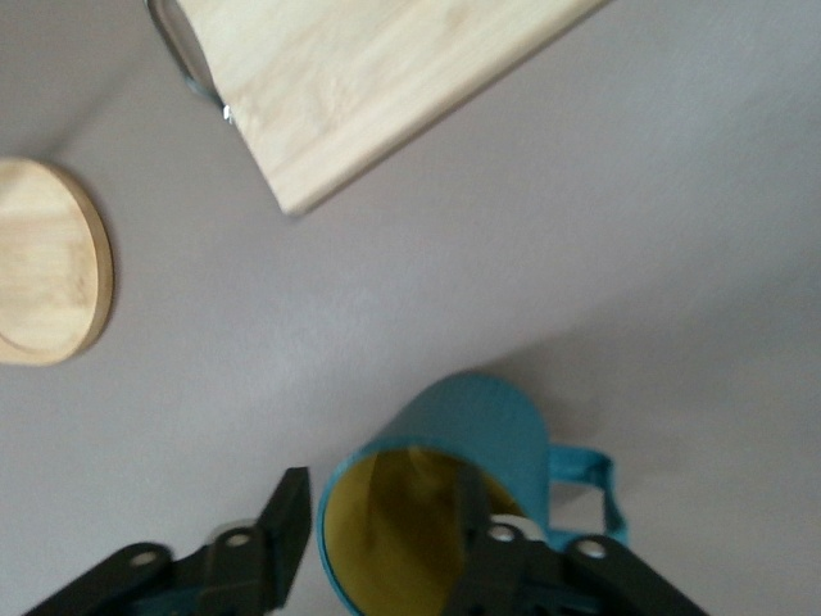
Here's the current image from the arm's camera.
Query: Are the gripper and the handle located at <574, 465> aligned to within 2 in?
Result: No.
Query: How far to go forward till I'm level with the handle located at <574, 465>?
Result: Approximately 2.3 in.
